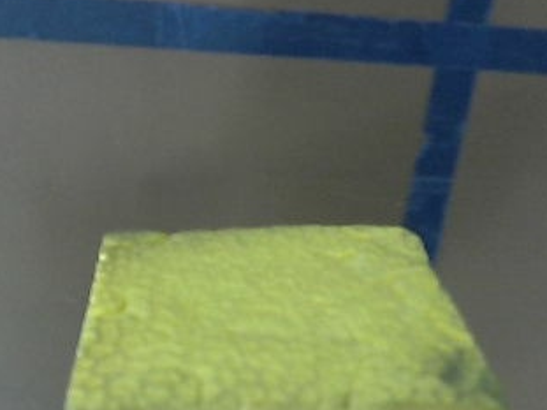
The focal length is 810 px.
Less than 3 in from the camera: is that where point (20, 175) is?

No

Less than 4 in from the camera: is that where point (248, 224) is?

No

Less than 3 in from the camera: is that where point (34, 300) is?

No

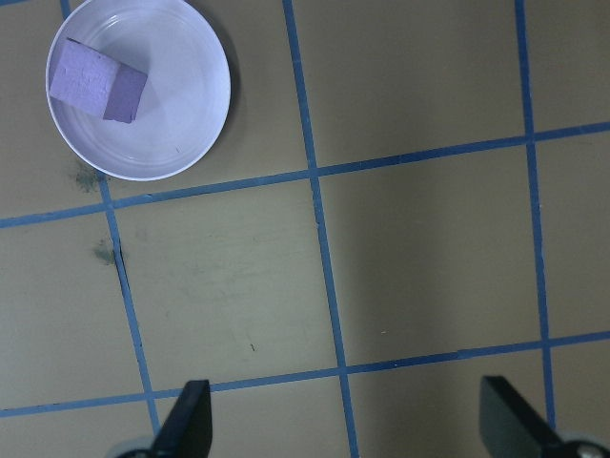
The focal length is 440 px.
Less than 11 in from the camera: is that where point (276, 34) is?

No

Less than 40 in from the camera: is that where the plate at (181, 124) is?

Yes

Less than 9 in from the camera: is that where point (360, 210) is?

No

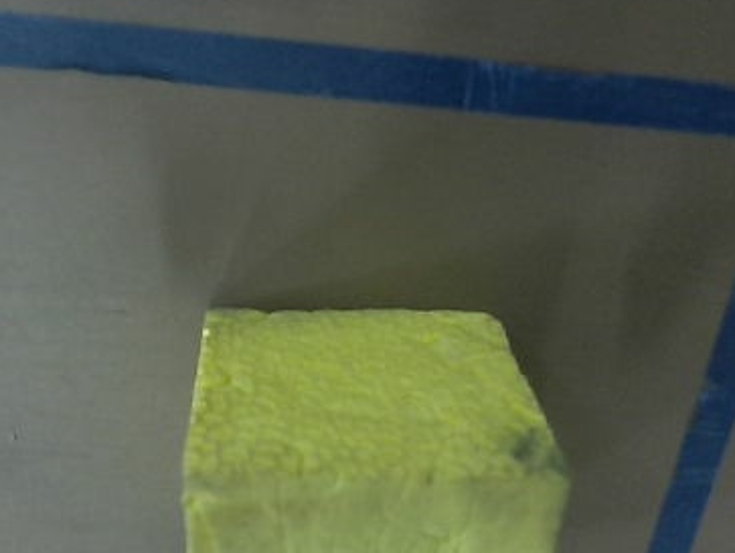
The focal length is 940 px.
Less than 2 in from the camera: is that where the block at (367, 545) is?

No

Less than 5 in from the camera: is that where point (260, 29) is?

No

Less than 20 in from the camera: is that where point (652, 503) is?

Yes

